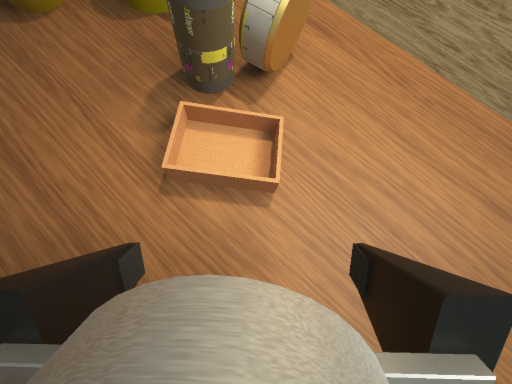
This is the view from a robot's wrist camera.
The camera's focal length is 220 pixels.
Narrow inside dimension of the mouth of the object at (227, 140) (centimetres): 5.8
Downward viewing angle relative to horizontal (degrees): 69
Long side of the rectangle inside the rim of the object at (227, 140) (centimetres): 8.5
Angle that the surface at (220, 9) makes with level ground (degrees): 89
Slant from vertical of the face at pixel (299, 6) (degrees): 0
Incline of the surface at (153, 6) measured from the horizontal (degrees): 89
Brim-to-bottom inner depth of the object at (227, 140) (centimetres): 2.0
